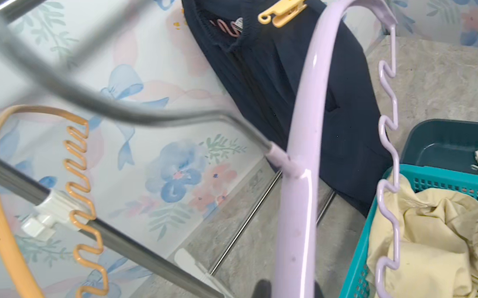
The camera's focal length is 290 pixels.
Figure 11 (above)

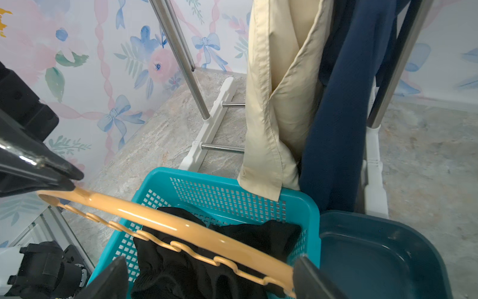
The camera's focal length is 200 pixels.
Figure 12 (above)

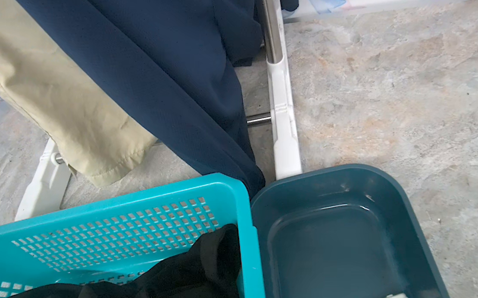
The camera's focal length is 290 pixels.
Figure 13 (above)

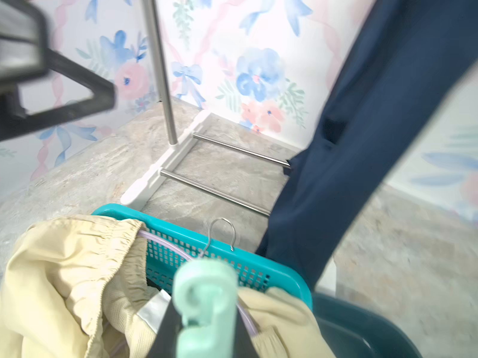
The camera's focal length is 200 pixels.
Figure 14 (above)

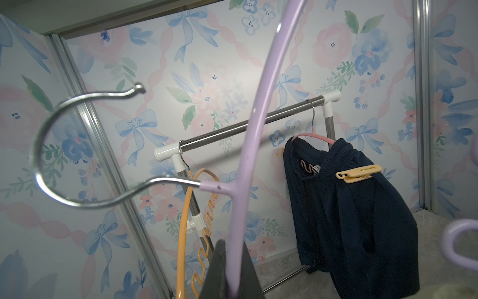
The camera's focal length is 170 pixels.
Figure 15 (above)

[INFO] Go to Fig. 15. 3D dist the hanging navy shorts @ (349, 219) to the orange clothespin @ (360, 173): 123 mm
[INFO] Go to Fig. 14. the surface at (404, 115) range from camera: 125 mm
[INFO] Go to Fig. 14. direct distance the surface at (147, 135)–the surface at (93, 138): 202 mm
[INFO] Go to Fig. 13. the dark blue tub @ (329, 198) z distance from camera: 343 mm
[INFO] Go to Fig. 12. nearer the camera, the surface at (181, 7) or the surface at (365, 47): the surface at (365, 47)
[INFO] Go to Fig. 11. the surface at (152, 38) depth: 622 mm
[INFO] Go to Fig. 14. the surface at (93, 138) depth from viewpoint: 618 mm
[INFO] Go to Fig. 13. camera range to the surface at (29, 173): 554 mm
